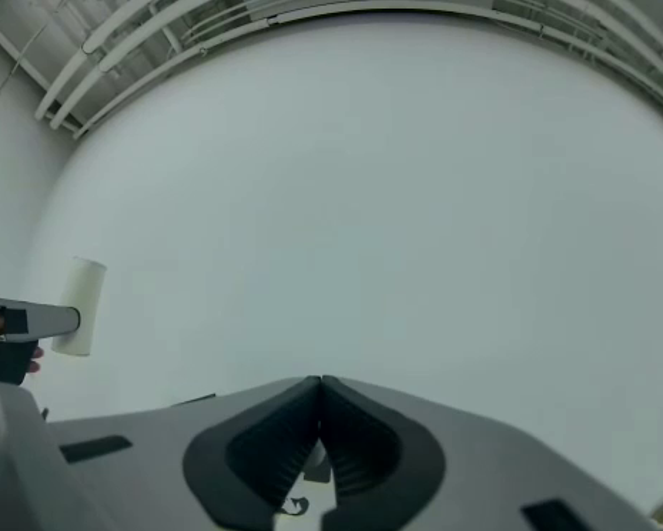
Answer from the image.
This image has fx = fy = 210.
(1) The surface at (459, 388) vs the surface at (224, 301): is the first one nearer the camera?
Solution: yes
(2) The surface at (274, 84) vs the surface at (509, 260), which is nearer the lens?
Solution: the surface at (509, 260)
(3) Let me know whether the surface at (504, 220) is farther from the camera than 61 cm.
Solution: no
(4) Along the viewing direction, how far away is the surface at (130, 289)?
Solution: about 32.0 cm
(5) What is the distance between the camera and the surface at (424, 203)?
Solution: about 28.9 cm
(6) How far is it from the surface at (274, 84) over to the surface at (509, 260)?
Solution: about 66.6 cm
